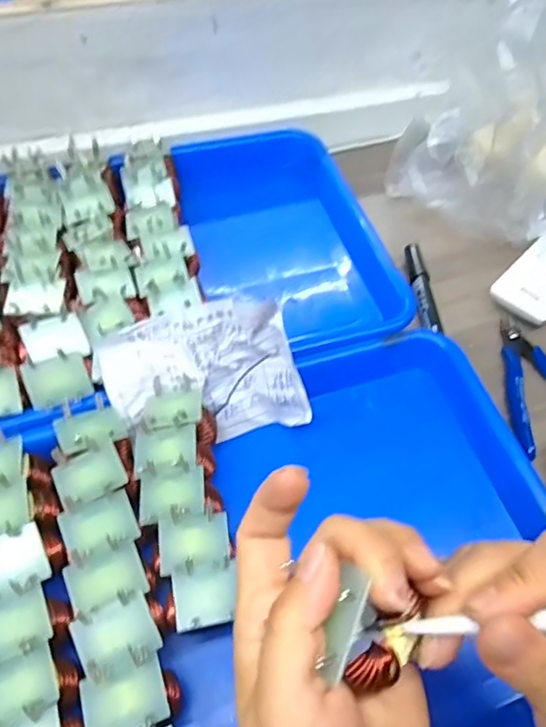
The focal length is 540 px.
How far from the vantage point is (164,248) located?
1.314ft

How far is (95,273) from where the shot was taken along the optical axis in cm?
39.5

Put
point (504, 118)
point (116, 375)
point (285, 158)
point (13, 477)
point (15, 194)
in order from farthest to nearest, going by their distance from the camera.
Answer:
1. point (285, 158)
2. point (15, 194)
3. point (504, 118)
4. point (116, 375)
5. point (13, 477)

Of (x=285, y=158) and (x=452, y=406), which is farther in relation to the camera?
(x=285, y=158)

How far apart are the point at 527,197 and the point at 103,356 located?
1.034ft

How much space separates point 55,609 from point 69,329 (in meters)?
0.177

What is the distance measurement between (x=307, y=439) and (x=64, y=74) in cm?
34.5

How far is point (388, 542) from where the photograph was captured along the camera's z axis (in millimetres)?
175

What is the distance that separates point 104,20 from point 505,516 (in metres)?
0.461

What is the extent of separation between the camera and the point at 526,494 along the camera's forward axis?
0.312 m

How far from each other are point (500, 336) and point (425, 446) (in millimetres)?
116

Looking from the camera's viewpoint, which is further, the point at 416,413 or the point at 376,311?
the point at 376,311

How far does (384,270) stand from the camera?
418mm

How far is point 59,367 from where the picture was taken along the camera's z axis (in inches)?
13.69

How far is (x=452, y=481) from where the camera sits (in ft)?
1.147

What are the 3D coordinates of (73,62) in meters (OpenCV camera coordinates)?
(-0.152, -0.230, 0.453)

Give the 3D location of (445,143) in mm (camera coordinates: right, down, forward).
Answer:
(136, -170, 429)

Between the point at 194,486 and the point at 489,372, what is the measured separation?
0.235m

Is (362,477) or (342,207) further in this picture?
(342,207)

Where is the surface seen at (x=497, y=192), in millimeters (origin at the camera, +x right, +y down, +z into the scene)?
(170, -128, 406)

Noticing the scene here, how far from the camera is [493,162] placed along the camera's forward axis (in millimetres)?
399

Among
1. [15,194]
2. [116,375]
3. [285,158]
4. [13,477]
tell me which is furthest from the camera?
[285,158]

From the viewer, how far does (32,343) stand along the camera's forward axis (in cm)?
35.8
